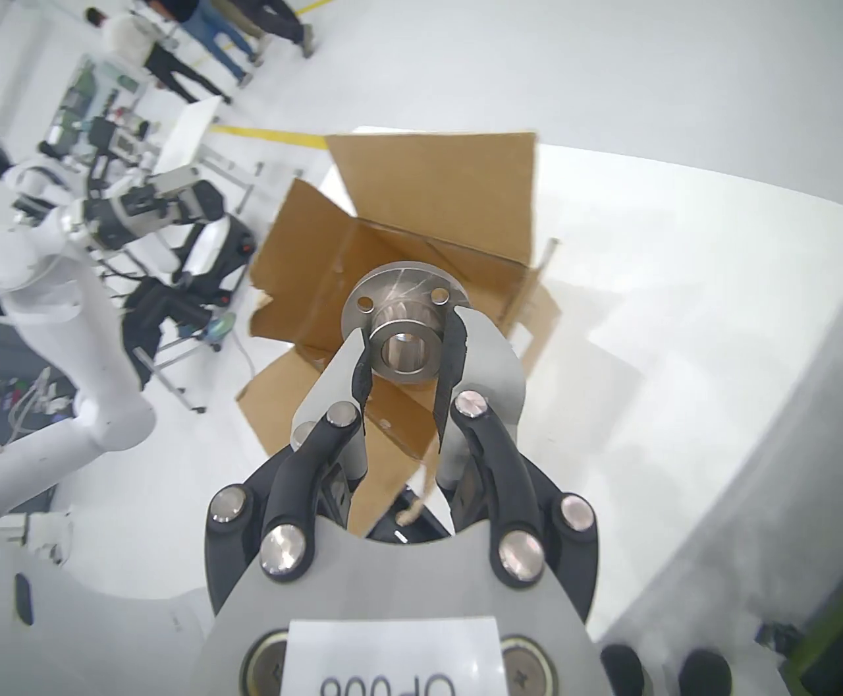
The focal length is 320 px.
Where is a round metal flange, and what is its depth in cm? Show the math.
Position in the image: (399, 303)
Edge pixels: (375, 372), (426, 264)
Size in the image = √((426 − 375)² + (372 − 264)²) = 119 px
Real size ≈ 5.0 cm
Distance from the camera = focal length × real size / size in the image = 320 × 5.0 / 119 = 13.4 cm
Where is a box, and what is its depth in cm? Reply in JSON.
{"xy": [446, 202], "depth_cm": 33.1}
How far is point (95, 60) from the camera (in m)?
4.32
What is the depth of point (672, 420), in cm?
33.6
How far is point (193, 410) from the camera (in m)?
2.31
